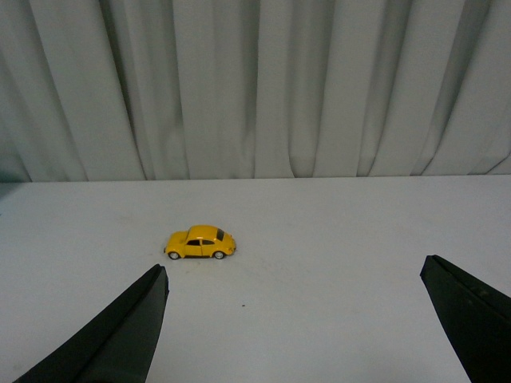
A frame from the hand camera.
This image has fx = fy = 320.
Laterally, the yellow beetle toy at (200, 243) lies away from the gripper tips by nine centimetres left.
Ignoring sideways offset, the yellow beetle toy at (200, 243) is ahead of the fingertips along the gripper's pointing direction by twenty-eight centimetres.
